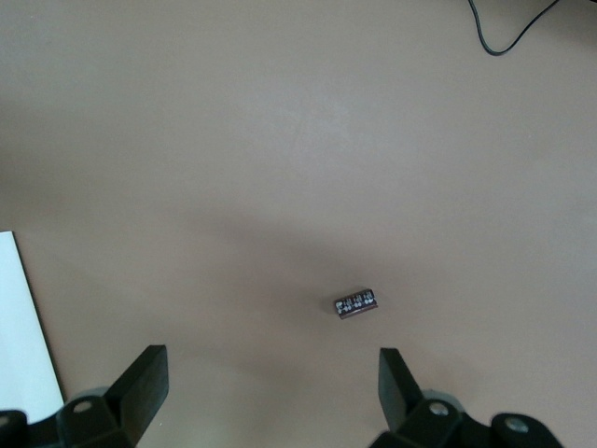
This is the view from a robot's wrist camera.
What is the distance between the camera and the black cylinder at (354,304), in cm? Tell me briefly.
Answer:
Somewhere near 56.0 cm.
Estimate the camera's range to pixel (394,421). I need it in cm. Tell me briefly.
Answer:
Estimated at 13.0 cm.
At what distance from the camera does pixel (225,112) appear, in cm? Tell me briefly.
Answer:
54.8 cm, roughly.
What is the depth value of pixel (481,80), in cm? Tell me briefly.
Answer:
Somewhere near 52.8 cm.
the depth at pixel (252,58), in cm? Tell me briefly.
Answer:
53.6 cm.
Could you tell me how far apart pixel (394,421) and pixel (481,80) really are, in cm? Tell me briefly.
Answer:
Somewhere around 54.2 cm.
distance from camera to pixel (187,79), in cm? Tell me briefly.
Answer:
Pixel (187,79) sits about 54.3 cm away.
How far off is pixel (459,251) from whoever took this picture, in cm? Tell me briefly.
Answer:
The depth is 56.4 cm.
